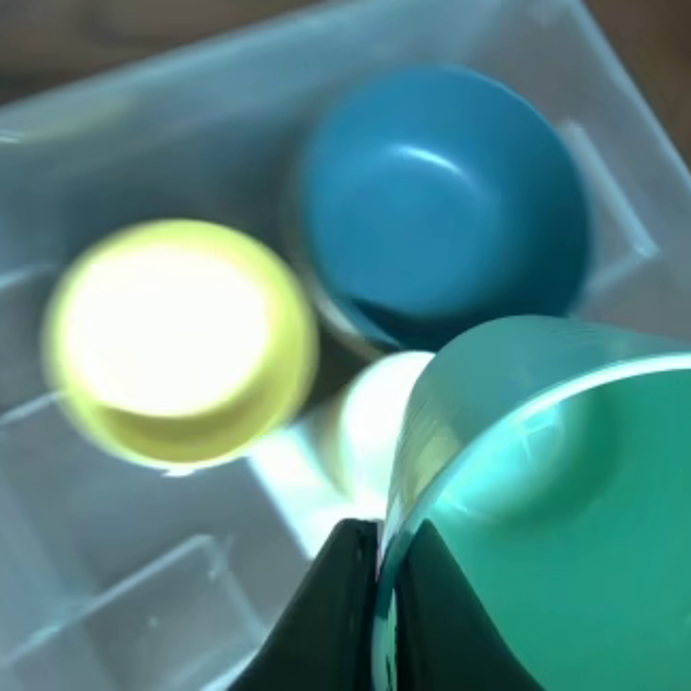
- the pale yellow cup near (178, 327) breadth: 12 cm
- the pale yellow cup near (178, 327) distance from lens: 37 cm
